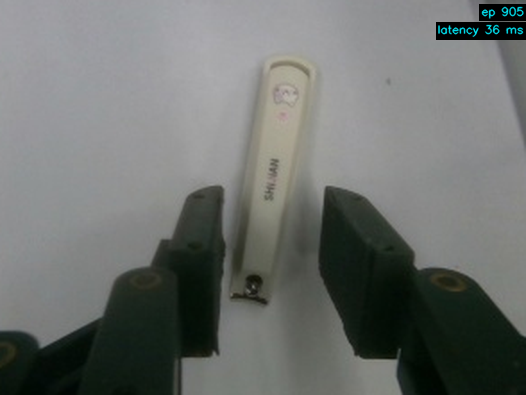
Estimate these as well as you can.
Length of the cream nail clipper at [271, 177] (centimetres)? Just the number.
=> 7.2
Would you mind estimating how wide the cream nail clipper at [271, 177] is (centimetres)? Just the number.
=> 1.4
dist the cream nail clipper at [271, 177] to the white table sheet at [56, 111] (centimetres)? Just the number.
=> 6.8
